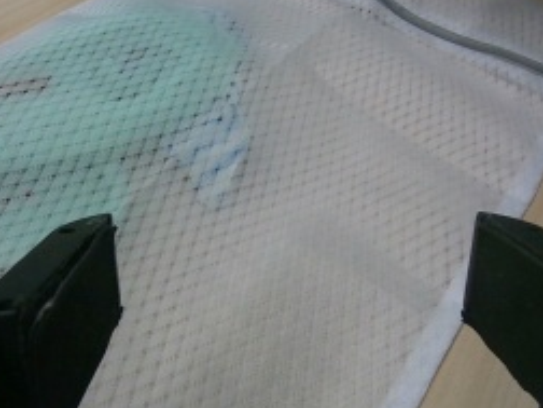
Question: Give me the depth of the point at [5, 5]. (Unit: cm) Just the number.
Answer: 30.3

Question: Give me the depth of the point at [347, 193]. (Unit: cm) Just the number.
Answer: 23.3

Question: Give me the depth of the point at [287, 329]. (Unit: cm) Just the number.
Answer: 18.8

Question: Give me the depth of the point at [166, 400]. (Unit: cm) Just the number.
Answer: 16.7

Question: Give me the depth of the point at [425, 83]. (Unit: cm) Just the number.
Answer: 28.9

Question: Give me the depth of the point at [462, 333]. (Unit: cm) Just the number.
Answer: 19.5

